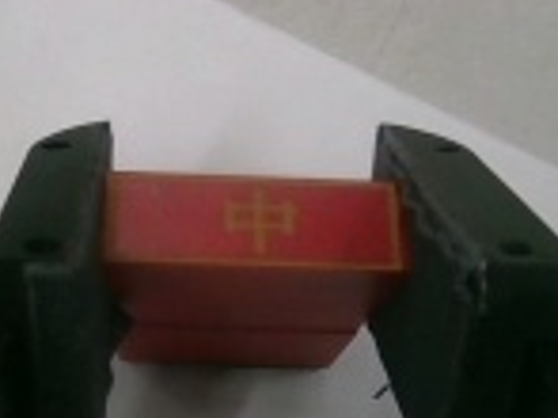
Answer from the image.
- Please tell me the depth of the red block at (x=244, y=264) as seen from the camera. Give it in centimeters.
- ~9.6cm
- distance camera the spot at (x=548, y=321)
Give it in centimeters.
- ~8.5cm
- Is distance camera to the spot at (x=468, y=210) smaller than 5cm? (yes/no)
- no
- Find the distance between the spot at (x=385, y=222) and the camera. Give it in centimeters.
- ~10.2cm
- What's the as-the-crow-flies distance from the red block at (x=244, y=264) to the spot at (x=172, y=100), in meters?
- ~0.054m
